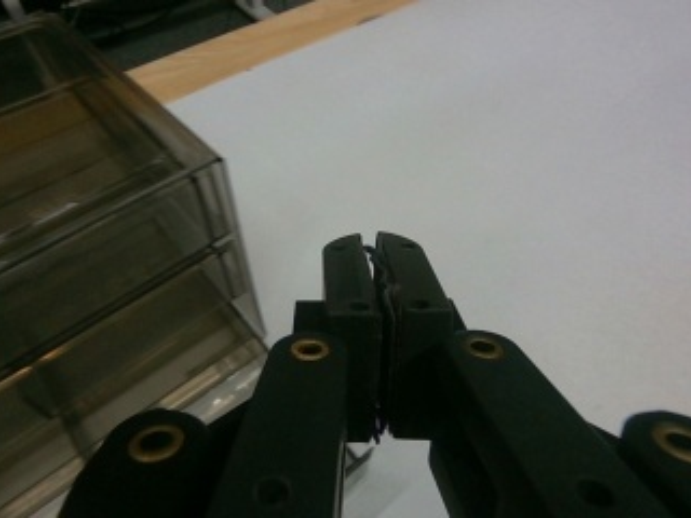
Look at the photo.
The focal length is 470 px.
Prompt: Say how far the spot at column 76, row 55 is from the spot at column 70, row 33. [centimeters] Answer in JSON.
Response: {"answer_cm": 1.2}

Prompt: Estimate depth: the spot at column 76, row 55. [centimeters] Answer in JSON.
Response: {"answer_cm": 17.7}

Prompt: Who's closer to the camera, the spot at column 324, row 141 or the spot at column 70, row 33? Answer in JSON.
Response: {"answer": "spot at column 70, row 33"}

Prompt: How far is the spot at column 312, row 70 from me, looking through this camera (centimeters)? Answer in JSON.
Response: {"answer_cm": 35.1}

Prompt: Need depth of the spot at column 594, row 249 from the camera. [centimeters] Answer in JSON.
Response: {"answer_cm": 24.9}

